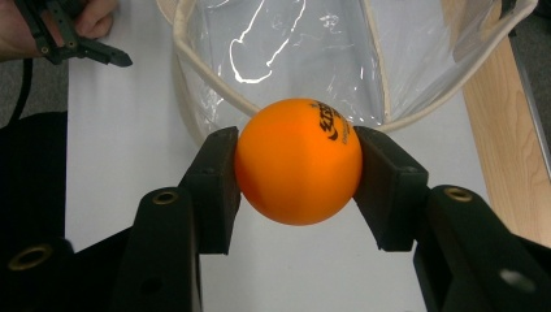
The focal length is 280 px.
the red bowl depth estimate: not in this picture
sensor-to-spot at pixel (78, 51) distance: 27 centimetres
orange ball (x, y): (298, 160)
